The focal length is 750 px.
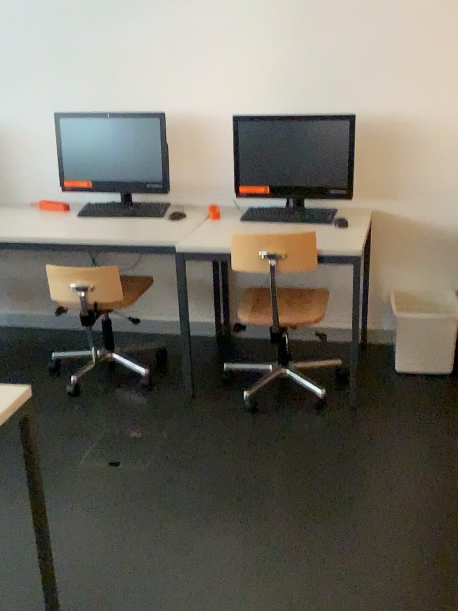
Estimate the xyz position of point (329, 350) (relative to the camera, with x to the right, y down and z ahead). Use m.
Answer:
(0.51, 0.23, 3.81)

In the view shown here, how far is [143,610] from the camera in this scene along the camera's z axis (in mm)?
2157

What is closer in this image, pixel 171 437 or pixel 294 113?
pixel 171 437

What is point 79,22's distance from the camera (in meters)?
3.85

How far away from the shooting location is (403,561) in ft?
7.60

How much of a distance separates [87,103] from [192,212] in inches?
31.3

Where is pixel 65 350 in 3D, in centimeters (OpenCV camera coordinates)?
(-89, 24, 413)

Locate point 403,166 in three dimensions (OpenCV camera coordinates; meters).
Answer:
(0.87, -0.69, 3.72)

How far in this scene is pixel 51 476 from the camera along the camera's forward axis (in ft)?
9.37

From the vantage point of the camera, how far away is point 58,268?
3.79 metres

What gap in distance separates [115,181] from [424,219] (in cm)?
159

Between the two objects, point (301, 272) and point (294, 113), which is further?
point (294, 113)

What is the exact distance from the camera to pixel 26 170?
415 cm

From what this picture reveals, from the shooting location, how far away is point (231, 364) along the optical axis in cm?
374

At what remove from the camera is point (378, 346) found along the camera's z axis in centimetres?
401

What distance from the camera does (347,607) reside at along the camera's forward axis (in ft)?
7.00

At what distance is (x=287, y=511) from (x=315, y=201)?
1.62m

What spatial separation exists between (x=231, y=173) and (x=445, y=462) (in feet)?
5.93

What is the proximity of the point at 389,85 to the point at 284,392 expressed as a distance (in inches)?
61.0

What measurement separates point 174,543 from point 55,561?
385 mm
